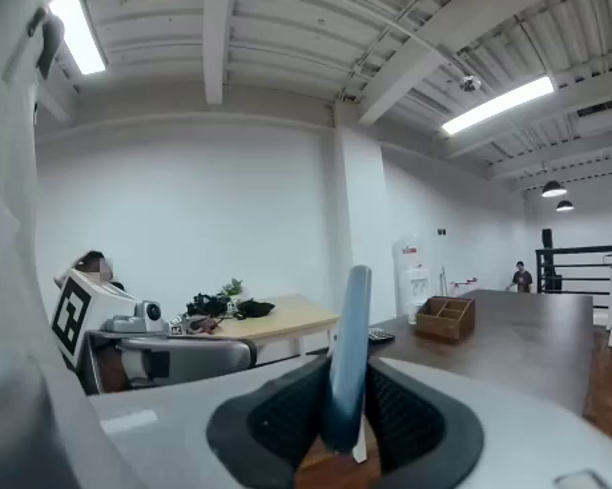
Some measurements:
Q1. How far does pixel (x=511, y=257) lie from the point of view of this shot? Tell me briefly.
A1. It's roughly 3.46 metres from the lens.

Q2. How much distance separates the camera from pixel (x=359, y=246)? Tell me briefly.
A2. Roughly 2.02 metres from the viewpoint.

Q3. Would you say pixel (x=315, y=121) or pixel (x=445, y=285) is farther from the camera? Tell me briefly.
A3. That would be pixel (x=445, y=285).

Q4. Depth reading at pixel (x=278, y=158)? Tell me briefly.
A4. About 2.10 metres from the camera.

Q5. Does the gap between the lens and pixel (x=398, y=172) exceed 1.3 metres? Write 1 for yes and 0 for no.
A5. 1

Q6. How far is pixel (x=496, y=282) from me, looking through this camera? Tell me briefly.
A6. Approximately 3.16 metres.

